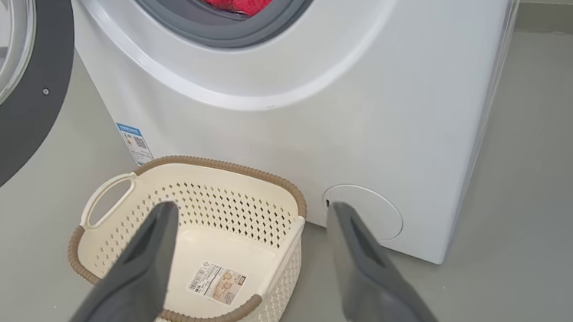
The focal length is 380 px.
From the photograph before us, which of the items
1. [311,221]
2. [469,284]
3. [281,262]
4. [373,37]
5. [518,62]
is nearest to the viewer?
[373,37]

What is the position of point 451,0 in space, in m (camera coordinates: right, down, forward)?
(0.119, -0.117, 0.284)

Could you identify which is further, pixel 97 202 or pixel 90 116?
pixel 90 116

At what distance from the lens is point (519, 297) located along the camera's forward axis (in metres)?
0.466

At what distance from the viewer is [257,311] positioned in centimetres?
36.2

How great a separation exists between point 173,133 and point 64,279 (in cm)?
28.8

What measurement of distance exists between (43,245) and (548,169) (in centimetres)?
82.2

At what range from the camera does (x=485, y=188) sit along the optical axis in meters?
0.589

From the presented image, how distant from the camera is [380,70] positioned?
1.134 feet

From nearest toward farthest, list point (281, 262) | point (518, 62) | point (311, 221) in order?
1. point (281, 262)
2. point (311, 221)
3. point (518, 62)

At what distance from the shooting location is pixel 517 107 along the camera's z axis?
71.0 cm

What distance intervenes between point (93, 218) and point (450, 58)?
0.483 meters

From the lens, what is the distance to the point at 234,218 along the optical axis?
0.566 meters

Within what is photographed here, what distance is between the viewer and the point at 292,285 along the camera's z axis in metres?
0.464

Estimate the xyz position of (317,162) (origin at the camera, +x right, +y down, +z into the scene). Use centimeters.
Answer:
(3.7, 0.1, 46.6)

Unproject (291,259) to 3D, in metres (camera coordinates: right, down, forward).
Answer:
(0.005, 0.108, 0.420)

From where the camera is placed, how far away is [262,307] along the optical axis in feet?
1.216

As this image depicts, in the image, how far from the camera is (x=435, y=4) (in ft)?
0.952

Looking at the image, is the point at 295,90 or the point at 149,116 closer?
the point at 295,90

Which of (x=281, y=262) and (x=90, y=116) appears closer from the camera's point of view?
(x=281, y=262)

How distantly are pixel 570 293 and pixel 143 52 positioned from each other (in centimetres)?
60.2

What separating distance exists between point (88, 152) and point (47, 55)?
42.4 centimetres

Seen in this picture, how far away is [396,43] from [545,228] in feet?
1.218
